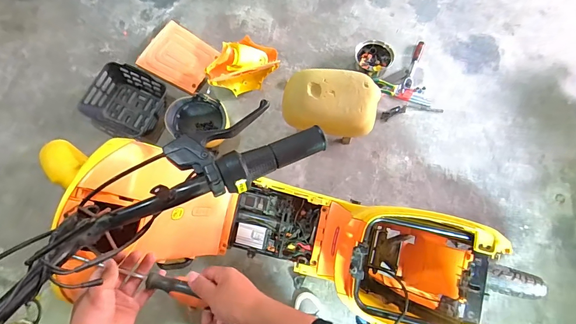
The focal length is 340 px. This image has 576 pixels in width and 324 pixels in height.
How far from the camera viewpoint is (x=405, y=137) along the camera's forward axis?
1407mm

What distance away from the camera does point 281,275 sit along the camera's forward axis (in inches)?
50.83

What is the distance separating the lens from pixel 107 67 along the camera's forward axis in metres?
1.468

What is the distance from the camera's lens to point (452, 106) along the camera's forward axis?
4.732ft

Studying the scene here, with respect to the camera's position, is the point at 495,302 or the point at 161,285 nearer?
the point at 161,285

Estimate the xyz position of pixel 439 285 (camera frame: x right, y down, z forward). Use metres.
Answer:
(0.416, 0.341, 0.932)

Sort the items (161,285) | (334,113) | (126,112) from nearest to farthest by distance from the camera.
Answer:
1. (161,285)
2. (334,113)
3. (126,112)

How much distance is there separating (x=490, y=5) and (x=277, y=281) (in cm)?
156.0

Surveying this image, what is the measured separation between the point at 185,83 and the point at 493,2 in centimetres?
145.9

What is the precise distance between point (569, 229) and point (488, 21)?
3.115 feet

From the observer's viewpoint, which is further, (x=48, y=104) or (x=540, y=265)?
(x=48, y=104)

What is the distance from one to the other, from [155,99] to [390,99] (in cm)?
103.1

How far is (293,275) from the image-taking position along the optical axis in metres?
1.277

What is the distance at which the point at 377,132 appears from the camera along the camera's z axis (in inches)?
56.17

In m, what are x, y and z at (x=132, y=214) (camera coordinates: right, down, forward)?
(-0.195, 0.065, 0.424)

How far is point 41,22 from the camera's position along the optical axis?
1662 mm

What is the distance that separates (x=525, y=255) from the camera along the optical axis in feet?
4.227

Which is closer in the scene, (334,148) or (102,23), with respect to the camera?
(334,148)

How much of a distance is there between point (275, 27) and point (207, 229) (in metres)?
1.027

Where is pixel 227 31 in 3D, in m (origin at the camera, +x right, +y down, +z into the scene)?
(-0.290, -0.622, 1.612)

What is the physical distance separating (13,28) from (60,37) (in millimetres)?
236

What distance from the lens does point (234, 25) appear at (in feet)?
5.280

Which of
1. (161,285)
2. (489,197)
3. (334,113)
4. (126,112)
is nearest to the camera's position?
(161,285)
